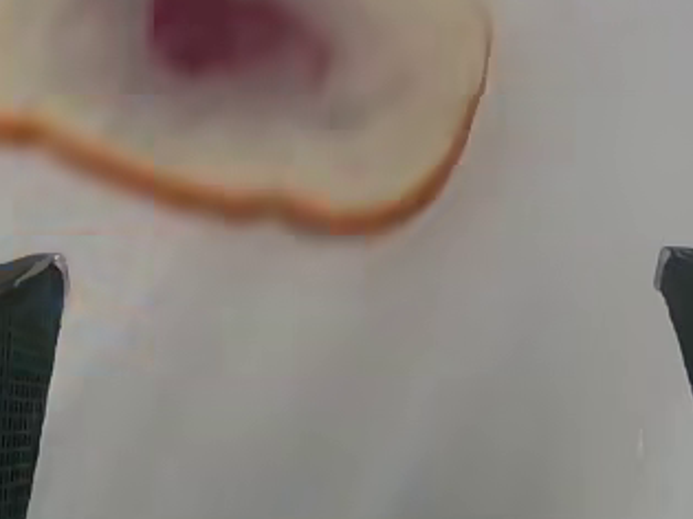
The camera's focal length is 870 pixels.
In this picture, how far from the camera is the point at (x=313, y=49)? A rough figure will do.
around 23 cm
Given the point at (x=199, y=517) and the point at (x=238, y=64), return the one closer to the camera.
the point at (x=199, y=517)
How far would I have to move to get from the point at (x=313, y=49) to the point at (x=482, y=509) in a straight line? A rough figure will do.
around 12 cm
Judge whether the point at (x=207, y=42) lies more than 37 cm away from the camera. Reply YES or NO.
NO
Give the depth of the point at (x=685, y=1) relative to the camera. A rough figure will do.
around 27 cm
